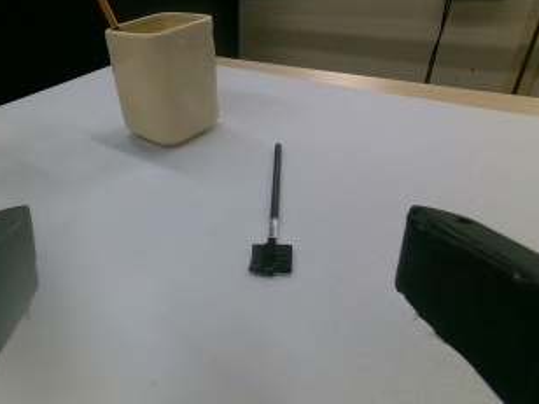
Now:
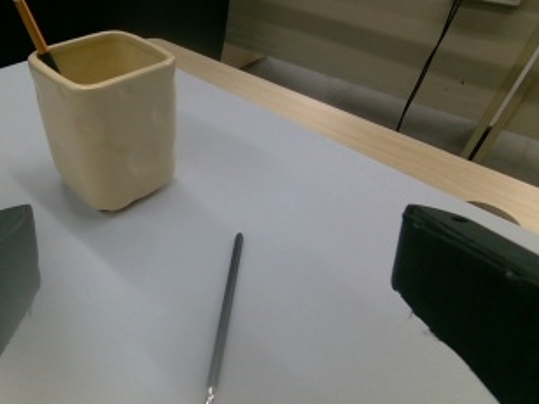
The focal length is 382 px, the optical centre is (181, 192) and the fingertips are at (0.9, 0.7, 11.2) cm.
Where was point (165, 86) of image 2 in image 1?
[207, 37]
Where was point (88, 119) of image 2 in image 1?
[153, 58]
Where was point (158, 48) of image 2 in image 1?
[197, 15]
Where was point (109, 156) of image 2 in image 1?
[170, 90]
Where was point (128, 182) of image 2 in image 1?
[187, 115]
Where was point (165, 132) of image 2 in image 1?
[210, 78]
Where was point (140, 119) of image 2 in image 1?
[192, 61]
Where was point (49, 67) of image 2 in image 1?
[120, 31]
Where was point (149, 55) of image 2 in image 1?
[192, 21]
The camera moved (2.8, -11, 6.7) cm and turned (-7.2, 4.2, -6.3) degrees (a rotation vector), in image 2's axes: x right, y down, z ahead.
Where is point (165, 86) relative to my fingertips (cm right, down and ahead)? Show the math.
Same point in image 1: (207, 37)
Lens distortion: small
Corrected for the turn = (207, 37) rotated by (7.2, -4.2, 6.3) degrees = (200, -19)
Parallax in y = -19 - 86 = -105 px
Pixels from centre = -19 - 192 = -211 px
Depth = (focal length · move down - pixels from centre · move ahead) / parallax = (382 · (-11) - (-211) · 6.7) / (-105) = (-4202 - (-1413.7)) / (-105) = -2788.3 / (-105) = 26.6 cm
Right of the camera = (x - centre x) · depth / focal length = (165 - 181) · 26.6 / 382 = -1.1 cm
Down from the camera = (y - centre y) · depth / focal length = (86 - 192) · 26.6 / 382 = -7.4 cm
Offset = (right, down, depth) - fingertips = (-1.1, -7.4, 26.6) - (0.9, 0.7, 11.2) = (-2.0, -8.1, 15.4) cm
Between the fingers? no
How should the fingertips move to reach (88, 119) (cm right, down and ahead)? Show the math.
Same point in image 1: (153, 58)
Lens distortion: small
Corrected for the turn = (153, 58) rotated by (7.2, -4.2, 6.3) degrees = (141, -4)
Parallax in y = -4 - 119 = -123 px
Pixels from centre = -4 - 192 = -196 px
Depth = (focal length · move down - pixels from centre · move ahead) / parallax = (382 · (-11) - (-196) · 6.7) / (-123) = (-4202 - (-1313.2)) / (-123) = -2888.8 / (-123) = 23.5 cm
Right of the camera = (x - centre x) · depth / focal length = (88 - 181) · 23.5 / 382 = -5.7 cm
Down from the camera = (y - centre y) · depth / focal length = (119 - 192) · 23.5 / 382 = -4.5 cm
Offset = (right, down, depth) - fingertips = (-5.7, -4.5, 23.5) - (0.9, 0.7, 11.2) = (-6.6, -5.2, 12.3) cm
Between the fingers? no
